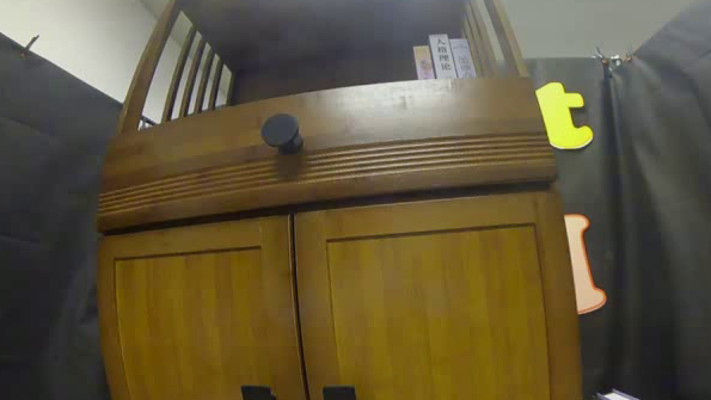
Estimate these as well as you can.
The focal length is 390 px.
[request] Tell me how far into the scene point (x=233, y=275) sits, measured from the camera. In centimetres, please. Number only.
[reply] 36.6
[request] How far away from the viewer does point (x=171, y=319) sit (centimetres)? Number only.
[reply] 36.2
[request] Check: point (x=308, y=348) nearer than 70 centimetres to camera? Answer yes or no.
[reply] yes
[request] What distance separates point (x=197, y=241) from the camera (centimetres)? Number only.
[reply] 38.2
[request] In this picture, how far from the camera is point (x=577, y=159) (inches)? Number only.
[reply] 40.8
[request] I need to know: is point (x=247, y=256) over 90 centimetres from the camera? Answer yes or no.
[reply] no
